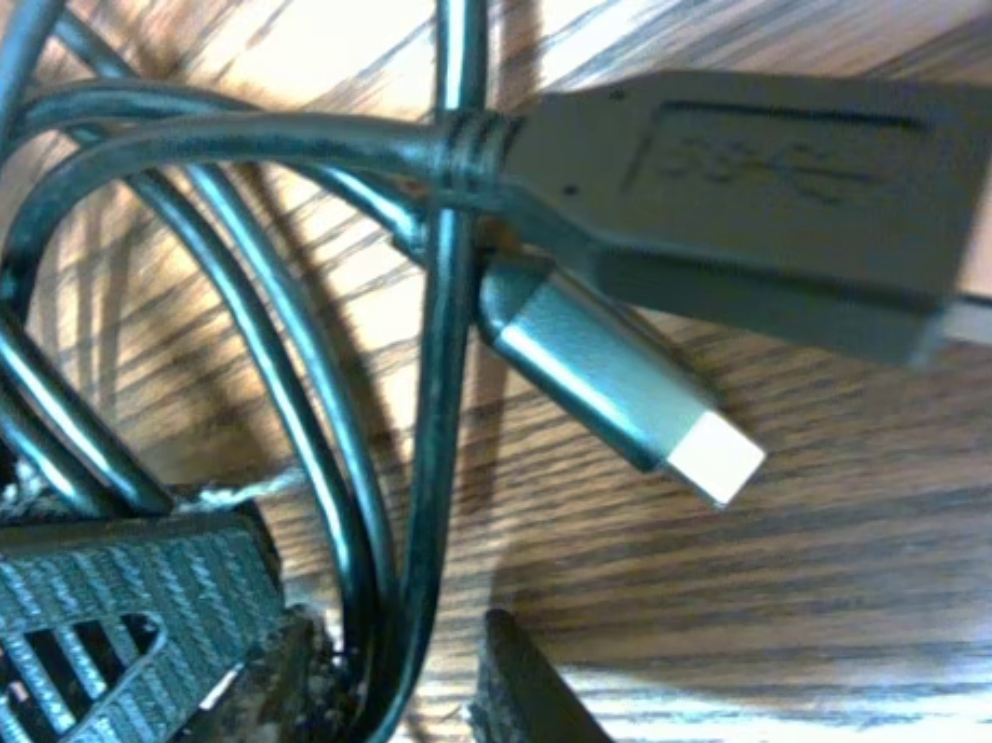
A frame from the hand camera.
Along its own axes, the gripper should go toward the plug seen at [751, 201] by 1.0 inches to the right and 2.5 inches up.
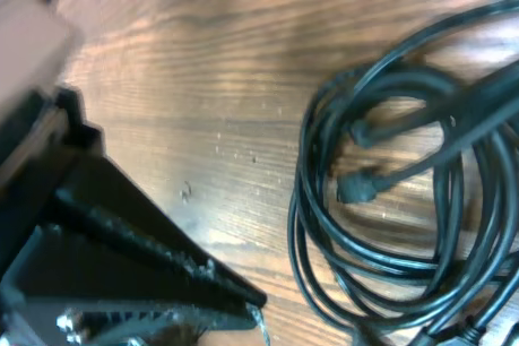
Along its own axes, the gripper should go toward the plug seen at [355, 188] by 1.3 inches to the right and 0.4 inches up.
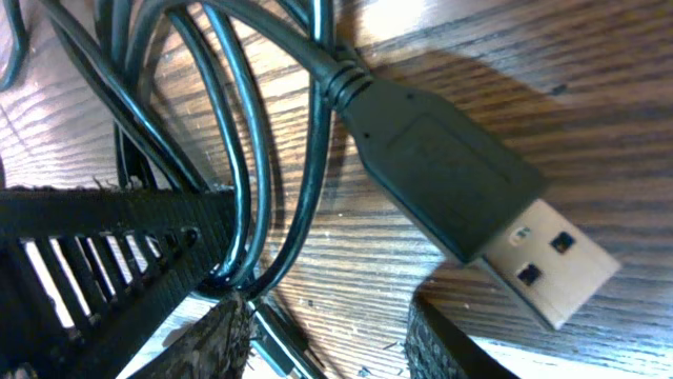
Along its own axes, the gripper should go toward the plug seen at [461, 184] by 0.9 inches to the right and 1.9 inches up.
